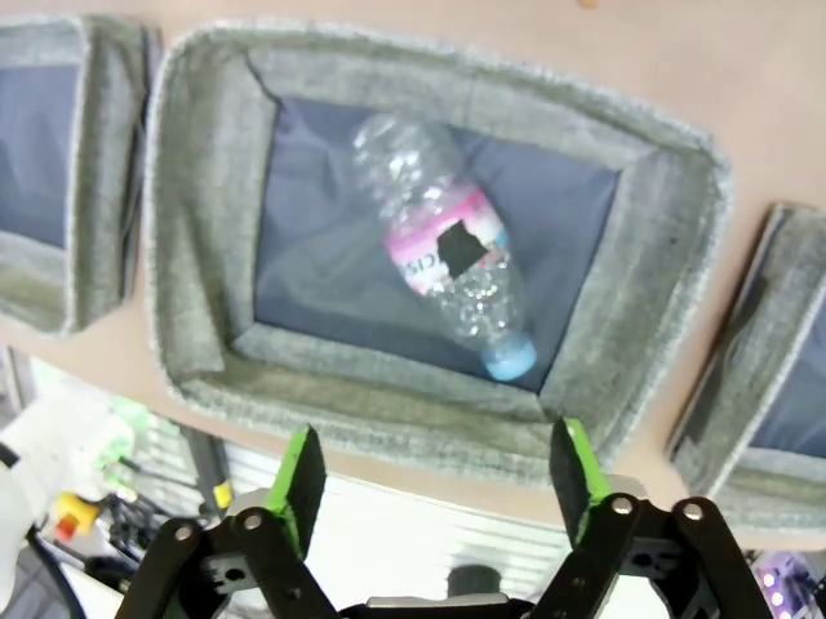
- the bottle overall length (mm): 173
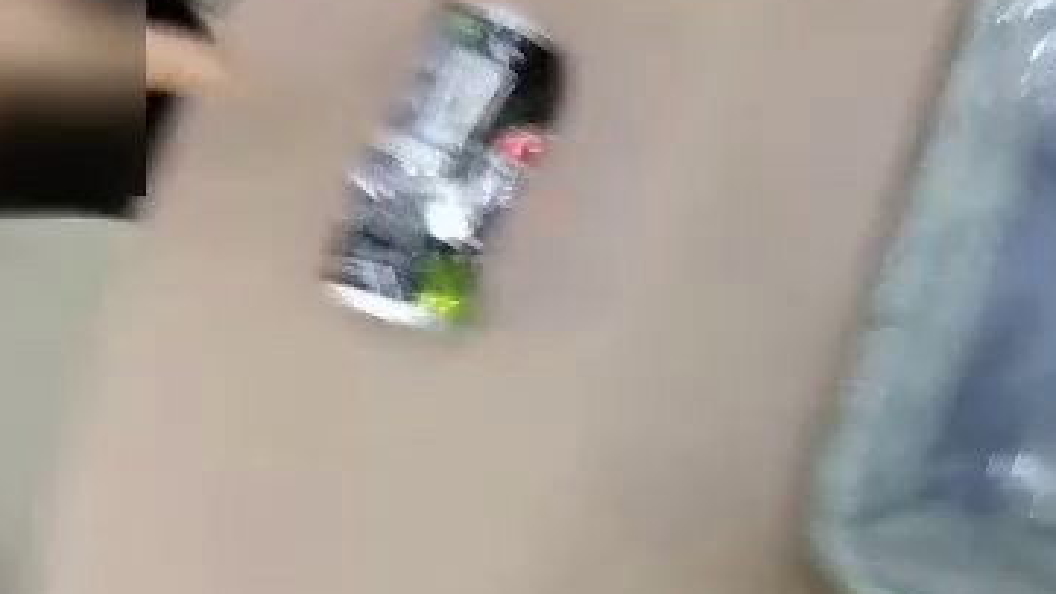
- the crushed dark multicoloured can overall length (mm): 112
